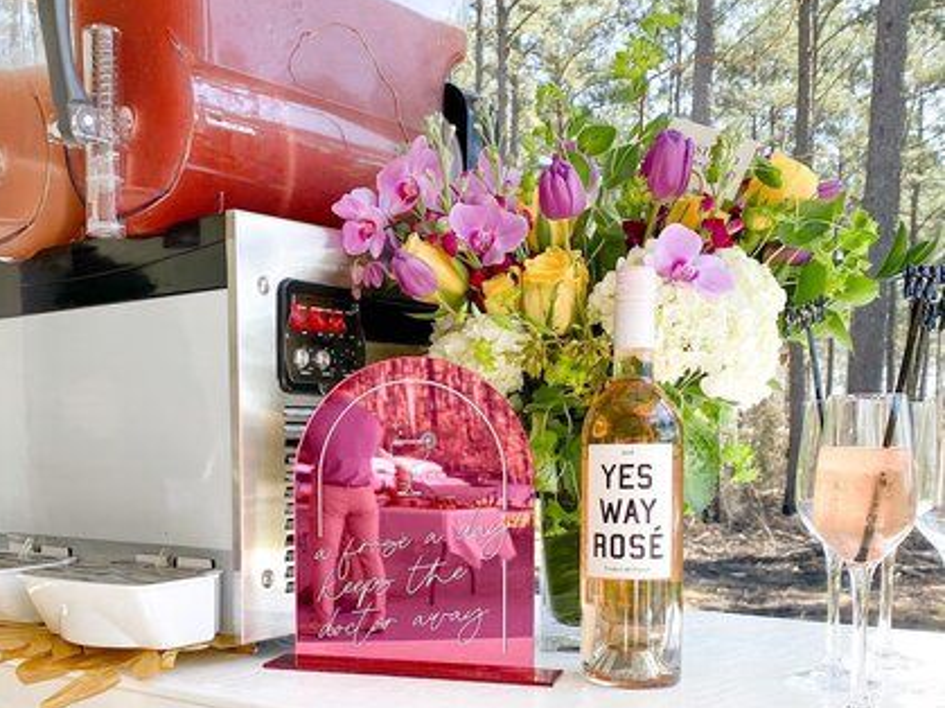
* **the wine bottle len:** 0.30 m
* **the black dispenser lever at (62, 32) distance from viewpoint:** 1.40 m
* **the flower bouquet_width:** 0.41 m
* **which nearer the wine bottle vs the clear plastic bin at (237, 34):** The wine bottle
